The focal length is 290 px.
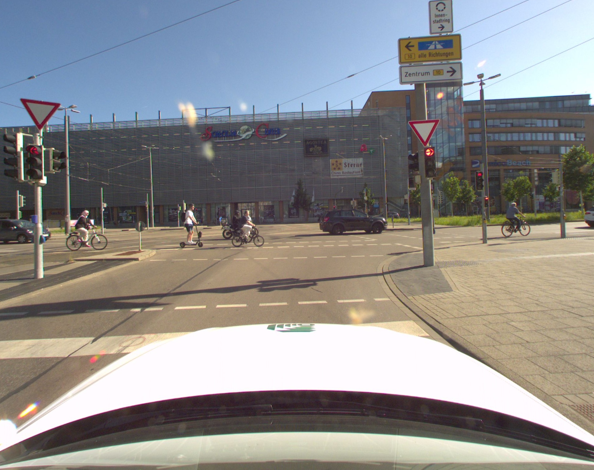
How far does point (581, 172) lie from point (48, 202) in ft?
292

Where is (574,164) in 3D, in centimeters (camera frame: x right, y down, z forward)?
(2461, -619, 2641)

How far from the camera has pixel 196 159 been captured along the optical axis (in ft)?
203

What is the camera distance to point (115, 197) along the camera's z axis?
207 feet

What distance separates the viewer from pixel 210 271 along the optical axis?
8.01 metres

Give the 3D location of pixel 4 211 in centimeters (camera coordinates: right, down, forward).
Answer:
(-7355, -569, 7053)

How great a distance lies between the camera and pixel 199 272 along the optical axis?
7.75 m

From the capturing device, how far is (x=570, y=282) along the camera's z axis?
5.66 m

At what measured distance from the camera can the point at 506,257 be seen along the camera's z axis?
8.76 meters

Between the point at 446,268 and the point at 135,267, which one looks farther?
the point at 135,267

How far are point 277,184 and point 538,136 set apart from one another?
61.4m

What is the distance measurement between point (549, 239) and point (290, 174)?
51.7 metres

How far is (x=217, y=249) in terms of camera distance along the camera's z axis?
12.5 metres

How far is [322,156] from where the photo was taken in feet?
202

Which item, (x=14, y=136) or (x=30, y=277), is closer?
(x=14, y=136)

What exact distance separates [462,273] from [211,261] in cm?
724

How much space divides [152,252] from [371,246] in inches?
354

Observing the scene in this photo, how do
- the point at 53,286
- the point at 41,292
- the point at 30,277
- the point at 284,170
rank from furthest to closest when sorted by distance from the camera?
the point at 284,170 > the point at 30,277 > the point at 53,286 > the point at 41,292

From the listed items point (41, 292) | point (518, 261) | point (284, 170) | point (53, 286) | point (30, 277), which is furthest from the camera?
point (284, 170)

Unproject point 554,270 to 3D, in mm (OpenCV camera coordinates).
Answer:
(5651, 747, 6718)

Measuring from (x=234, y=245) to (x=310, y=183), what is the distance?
164 feet

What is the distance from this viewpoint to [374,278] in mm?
7019

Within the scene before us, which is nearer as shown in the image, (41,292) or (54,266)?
(41,292)
